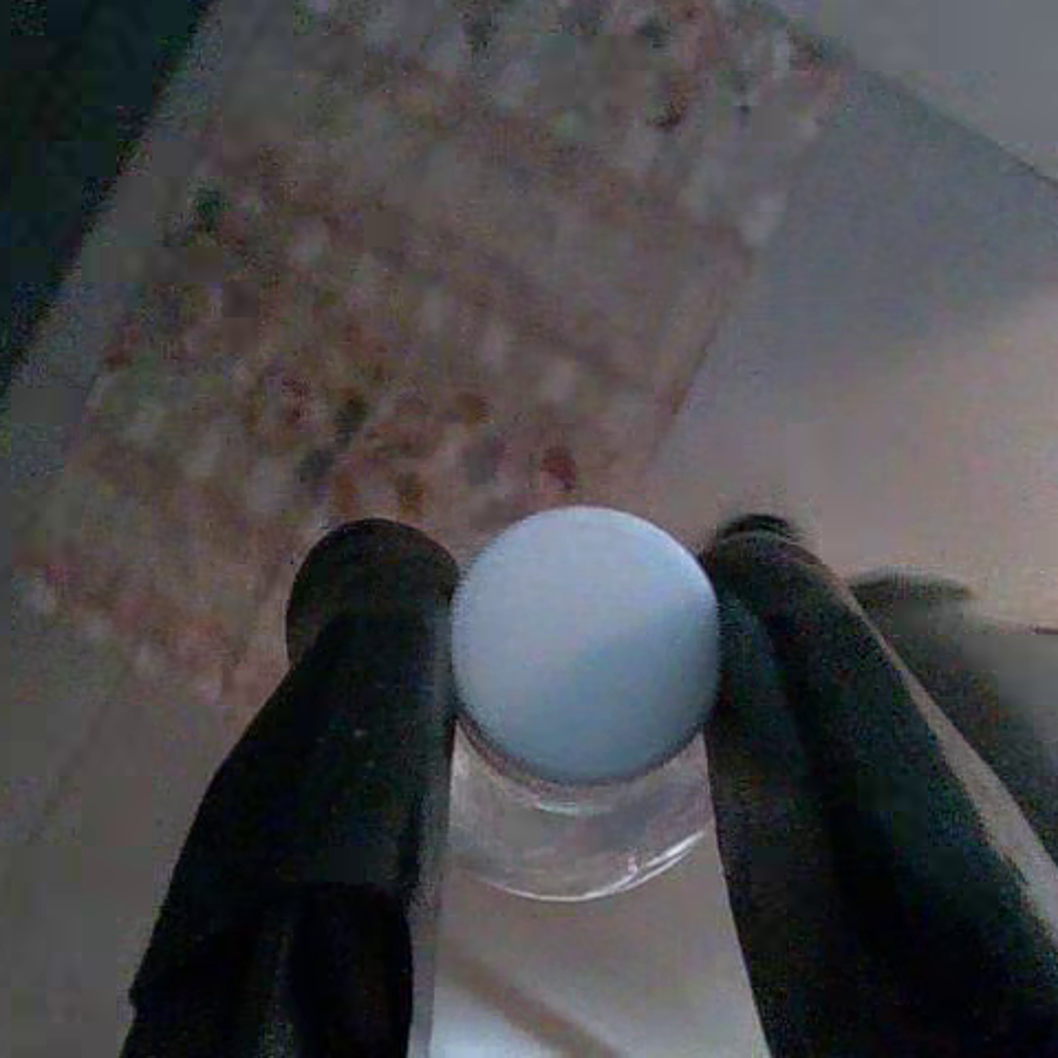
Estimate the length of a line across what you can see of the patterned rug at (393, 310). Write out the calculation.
Actual span ≈ 41.0 cm
Opposite edges: (182, 205), (657, 442)
Apparent span = √((657 - 182)² + (442 - 205)²) = 531 px
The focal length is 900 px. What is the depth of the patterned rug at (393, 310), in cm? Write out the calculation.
Distance = focal length × actual span / apparent span = 900 × 41.0 / 531 = 69.5 cm
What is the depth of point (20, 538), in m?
0.723
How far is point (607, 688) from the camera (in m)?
0.086
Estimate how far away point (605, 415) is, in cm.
68.4
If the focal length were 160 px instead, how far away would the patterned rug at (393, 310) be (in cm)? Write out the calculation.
Distance = focal length × actual span / apparent span = 160 × 41.0 / 531 = 12.4 cm
